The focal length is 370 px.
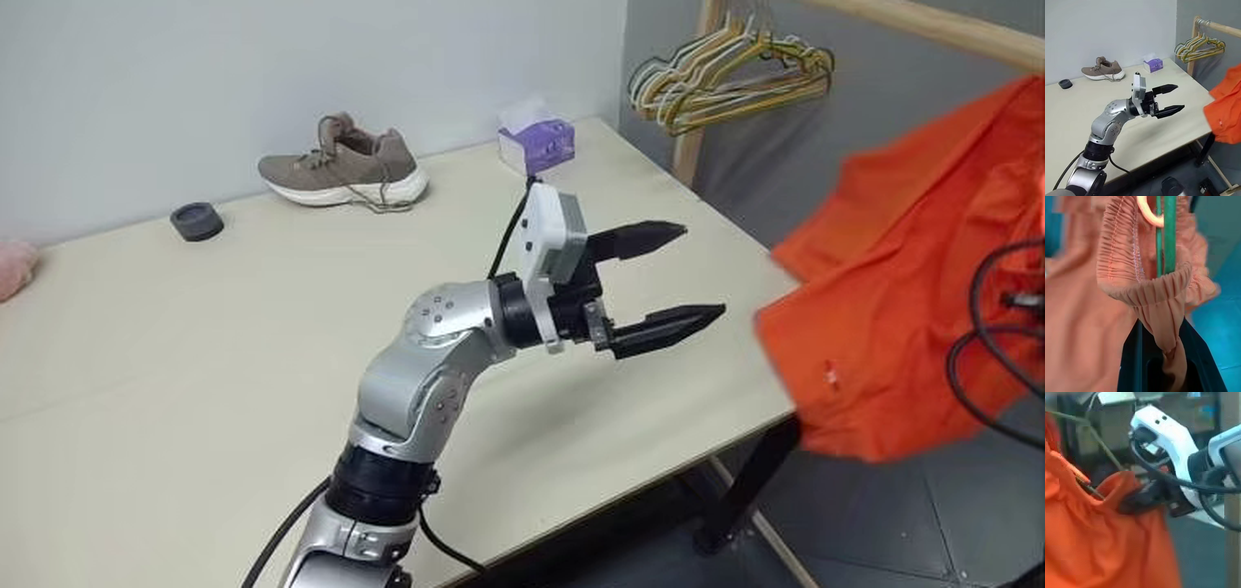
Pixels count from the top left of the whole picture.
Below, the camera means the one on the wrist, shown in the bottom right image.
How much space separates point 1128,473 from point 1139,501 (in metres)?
0.034

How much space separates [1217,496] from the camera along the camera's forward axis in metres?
0.390

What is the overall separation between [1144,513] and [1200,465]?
97 mm

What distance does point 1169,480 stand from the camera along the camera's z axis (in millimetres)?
363

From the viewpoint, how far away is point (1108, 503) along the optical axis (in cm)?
42.8

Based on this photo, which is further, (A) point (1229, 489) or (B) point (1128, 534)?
(B) point (1128, 534)

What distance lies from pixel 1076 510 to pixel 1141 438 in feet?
0.416

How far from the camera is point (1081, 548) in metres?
0.447

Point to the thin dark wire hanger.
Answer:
(1101,441)

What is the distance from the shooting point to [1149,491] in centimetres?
39.8

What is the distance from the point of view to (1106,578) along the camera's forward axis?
0.446 m

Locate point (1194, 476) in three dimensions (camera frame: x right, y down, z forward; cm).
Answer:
(4.9, -1.3, 36.6)

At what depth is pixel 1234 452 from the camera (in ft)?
1.112

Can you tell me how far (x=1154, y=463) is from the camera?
1.239 feet

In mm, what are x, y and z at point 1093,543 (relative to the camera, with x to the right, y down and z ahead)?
(-61, 67, 450)

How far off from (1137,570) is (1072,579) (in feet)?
0.268
